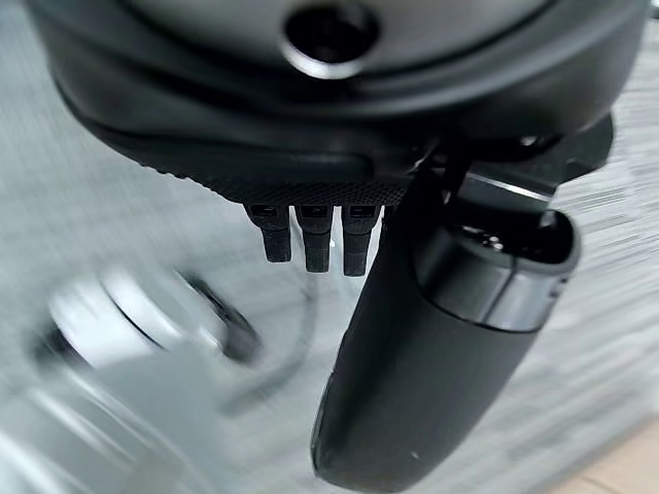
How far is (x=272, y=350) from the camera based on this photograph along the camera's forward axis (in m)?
0.579

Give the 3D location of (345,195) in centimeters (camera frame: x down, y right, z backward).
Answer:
(-1.6, 0.0, -7.8)

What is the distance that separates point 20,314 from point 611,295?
1234 millimetres

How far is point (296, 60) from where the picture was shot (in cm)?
4.5

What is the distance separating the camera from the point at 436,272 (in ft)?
0.168

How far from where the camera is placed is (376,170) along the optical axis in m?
0.061

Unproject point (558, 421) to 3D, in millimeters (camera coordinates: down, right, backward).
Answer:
(402, 532, -770)

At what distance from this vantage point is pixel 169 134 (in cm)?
5.6

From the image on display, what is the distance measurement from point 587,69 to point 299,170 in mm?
47

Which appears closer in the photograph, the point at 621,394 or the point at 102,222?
the point at 102,222

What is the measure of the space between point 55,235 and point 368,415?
0.598 metres

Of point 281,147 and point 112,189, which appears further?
point 112,189

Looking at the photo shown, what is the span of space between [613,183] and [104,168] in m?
1.125

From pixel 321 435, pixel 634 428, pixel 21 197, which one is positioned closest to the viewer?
pixel 321 435

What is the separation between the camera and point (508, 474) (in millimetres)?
722

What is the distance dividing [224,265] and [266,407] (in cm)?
27.4

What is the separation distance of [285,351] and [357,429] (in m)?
0.545

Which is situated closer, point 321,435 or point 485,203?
point 485,203

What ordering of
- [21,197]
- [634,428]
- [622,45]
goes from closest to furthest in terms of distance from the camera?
[622,45] < [21,197] < [634,428]

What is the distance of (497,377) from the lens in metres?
0.061

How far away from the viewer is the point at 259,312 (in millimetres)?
567

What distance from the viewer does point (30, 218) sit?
459 millimetres

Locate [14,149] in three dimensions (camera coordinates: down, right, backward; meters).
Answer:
(-0.159, -0.479, -0.448)
